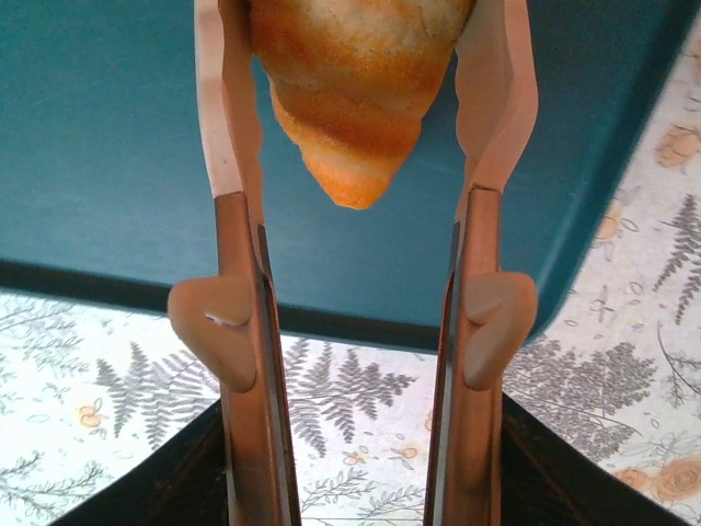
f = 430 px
forward gap from fingertips along the gripper's axis to the golden croissant = 0.048 m.
offset from gripper axis to the golden croissant = Left: 0.001 m; up: 0.068 m.
estimated depth of the teal tray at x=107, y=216 = 0.171 m.
sideways offset of the teal tray from fingertips = Left: 0.101 m.
